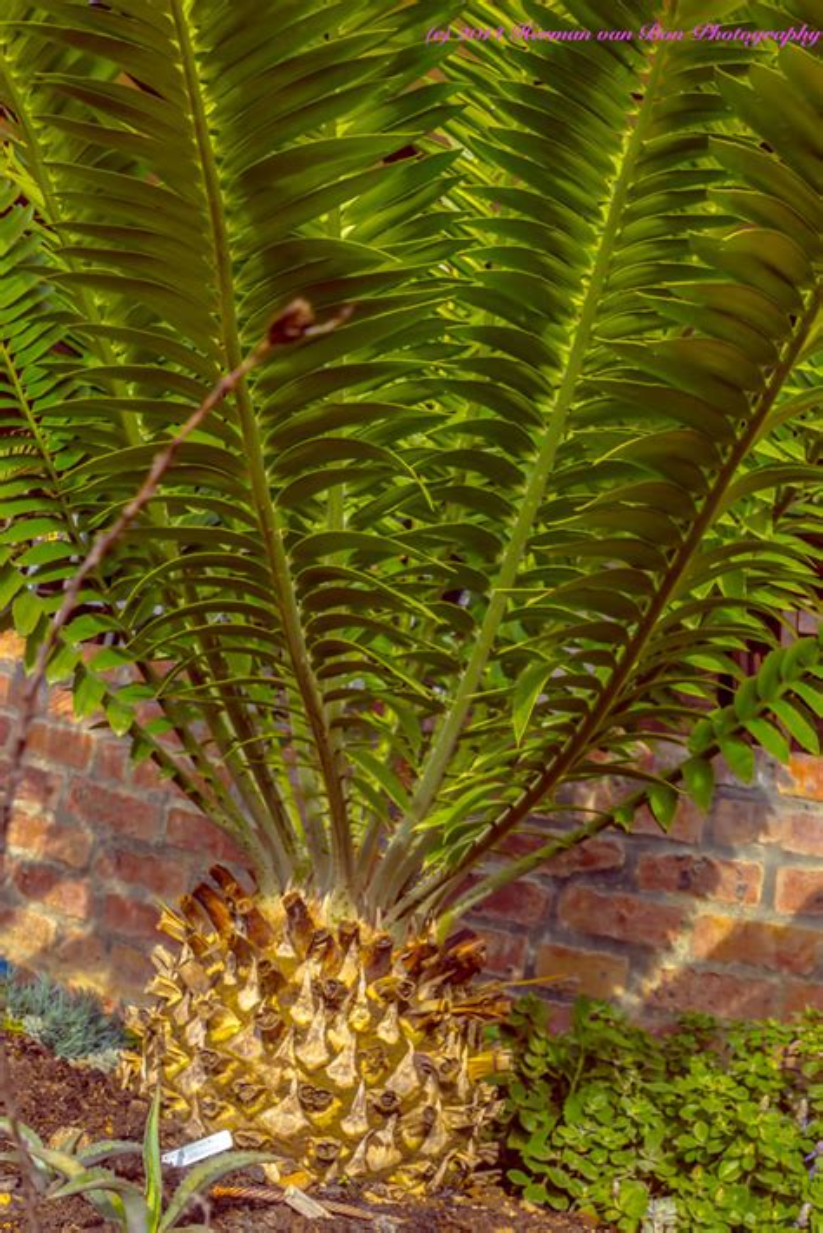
greater longest dimension the red brick at (711, 995) vs the cycad caudex at (320, 1039)	The cycad caudex.
estimated depth of the cycad caudex at (320, 1039)	2.66 m.
